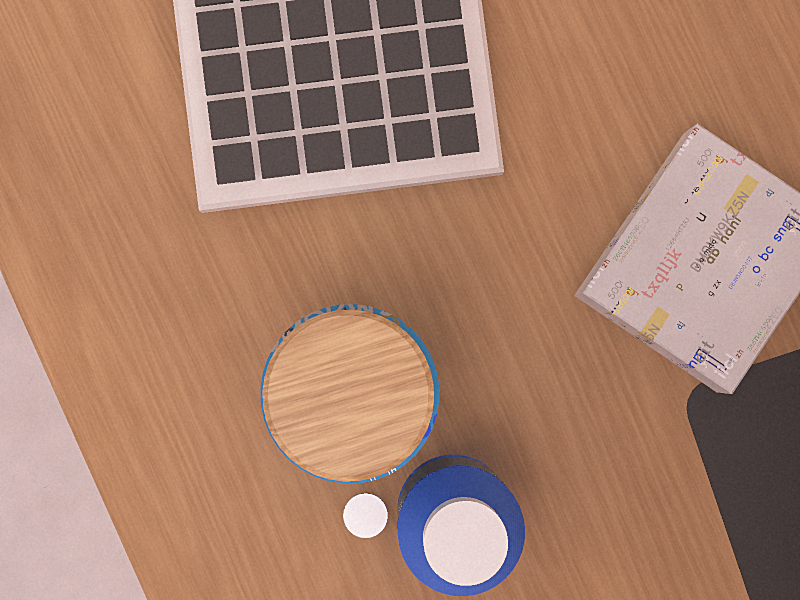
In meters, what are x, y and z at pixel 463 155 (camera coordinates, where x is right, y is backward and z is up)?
(0.027, -0.570, 0.061)

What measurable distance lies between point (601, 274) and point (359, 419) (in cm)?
15.0

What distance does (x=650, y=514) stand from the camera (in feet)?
1.900

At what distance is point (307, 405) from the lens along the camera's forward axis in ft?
1.478

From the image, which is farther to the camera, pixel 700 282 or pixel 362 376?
pixel 700 282

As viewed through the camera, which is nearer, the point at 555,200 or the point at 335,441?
the point at 335,441

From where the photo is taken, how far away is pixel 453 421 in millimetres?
580

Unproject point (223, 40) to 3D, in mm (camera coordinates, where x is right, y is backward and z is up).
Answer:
(-74, -569, 109)

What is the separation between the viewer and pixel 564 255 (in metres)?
0.583

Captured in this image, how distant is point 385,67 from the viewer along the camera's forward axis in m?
0.569

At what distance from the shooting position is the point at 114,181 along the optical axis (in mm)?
583

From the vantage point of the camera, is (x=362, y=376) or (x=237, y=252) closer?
(x=362, y=376)

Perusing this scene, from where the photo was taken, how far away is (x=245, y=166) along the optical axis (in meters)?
0.567

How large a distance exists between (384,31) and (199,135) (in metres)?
0.090

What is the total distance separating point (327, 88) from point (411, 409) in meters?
0.175

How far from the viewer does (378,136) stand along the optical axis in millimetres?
567

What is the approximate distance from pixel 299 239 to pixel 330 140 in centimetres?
4.6
